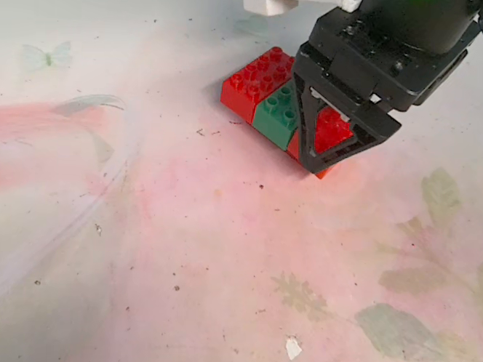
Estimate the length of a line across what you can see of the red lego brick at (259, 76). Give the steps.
Physical size ≈ 6.2 cm
Opposite edges: (231, 109), (282, 50)
Apparent size = √((282 - 231)² + (109 - 50)²) = 78 px
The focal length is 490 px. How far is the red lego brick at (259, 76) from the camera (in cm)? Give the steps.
Distance = focal length × physical size / apparent size = 490 × 6.2 / 78 = 38.9 cm
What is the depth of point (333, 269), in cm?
31.0
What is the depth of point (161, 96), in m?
0.39
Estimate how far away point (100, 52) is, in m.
0.42
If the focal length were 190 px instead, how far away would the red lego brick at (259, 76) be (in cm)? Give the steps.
Distance = focal length × physical size / apparent size = 190 × 6.2 / 78 = 15.1 cm
